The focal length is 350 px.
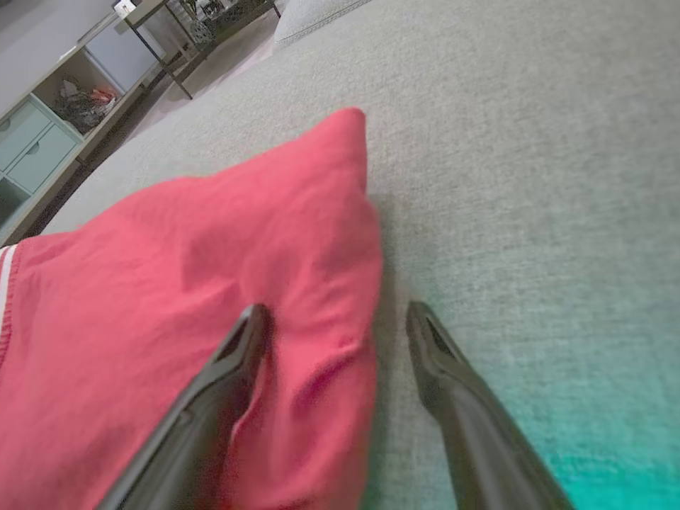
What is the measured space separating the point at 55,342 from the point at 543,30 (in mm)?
216

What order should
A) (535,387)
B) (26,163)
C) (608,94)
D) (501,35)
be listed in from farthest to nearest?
(26,163), (501,35), (608,94), (535,387)

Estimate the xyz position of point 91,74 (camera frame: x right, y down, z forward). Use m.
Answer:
(-1.498, -1.094, 2.018)

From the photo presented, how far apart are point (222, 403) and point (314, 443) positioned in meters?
0.021

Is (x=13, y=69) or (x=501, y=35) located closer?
(x=501, y=35)

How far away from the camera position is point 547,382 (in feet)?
0.247

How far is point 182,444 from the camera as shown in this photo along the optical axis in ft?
0.203

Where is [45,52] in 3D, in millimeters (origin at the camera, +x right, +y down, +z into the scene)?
(-1783, -1233, 1988)

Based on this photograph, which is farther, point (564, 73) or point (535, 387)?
point (564, 73)

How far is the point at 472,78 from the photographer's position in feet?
0.450

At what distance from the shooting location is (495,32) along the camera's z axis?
148mm

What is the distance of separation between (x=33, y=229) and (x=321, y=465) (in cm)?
240.1

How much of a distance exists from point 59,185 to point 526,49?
2.396 m

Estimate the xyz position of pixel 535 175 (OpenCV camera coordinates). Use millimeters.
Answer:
(55, -23, 101)

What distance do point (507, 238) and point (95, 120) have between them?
2.583 m

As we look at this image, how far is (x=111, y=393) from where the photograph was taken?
3.79 inches

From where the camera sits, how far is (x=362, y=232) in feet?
0.295

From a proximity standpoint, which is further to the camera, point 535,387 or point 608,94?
point 608,94

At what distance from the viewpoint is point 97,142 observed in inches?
79.91

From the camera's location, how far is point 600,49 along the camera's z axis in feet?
0.374

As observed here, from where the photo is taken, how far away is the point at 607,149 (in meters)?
0.094

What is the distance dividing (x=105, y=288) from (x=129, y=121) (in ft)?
8.706

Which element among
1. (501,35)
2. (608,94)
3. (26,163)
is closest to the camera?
(608,94)
